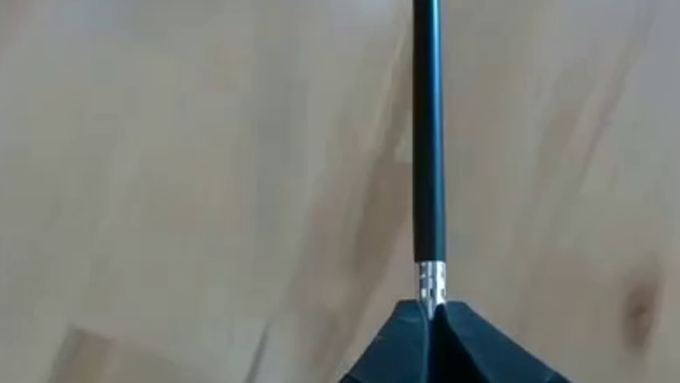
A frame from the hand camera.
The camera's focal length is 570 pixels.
Tell which is farther away: the point at x=256, y=320 or the point at x=259, y=9. Answer in JSON.
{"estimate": "point at x=259, y=9"}
The point at x=90, y=222 closer than 20cm to the lens? Answer in JSON.
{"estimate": true}
Distance of the point at x=373, y=83 from the lens? Use cm. A rough figure will do. Answer in JSON.
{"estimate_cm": 15}
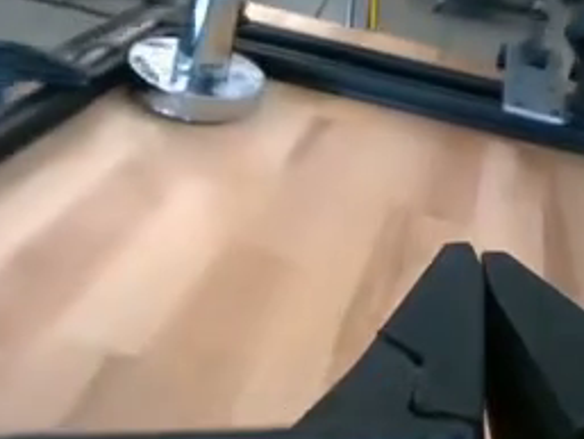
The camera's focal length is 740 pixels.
Tell which is farther away: the point at x=553, y=37 or the point at x=489, y=315. Answer in JSON.
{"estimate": "point at x=553, y=37"}
The point at x=132, y=55 closer than 100cm to the lens? Answer in JSON.
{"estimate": true}
Distance of the point at x=44, y=153 from the lens? Use cm. A rough figure will do. Answer in JSON.
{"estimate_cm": 46}
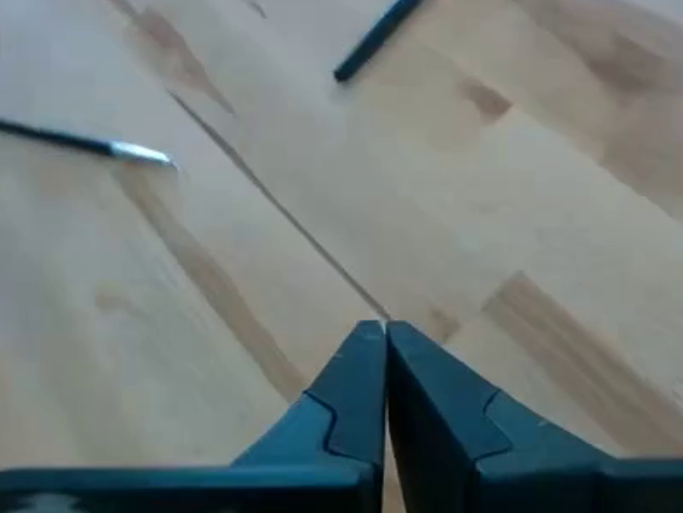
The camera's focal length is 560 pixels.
Tell which is farther away: the point at x=597, y=31 or the point at x=382, y=333. Answer in JSON.
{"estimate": "point at x=597, y=31"}
The point at x=260, y=86 closer than 10cm to the lens? Answer in JSON.
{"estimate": false}
Distance of the point at x=422, y=250 from the lens? Use cm. A rough figure will do. Answer in JSON.
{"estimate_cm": 20}
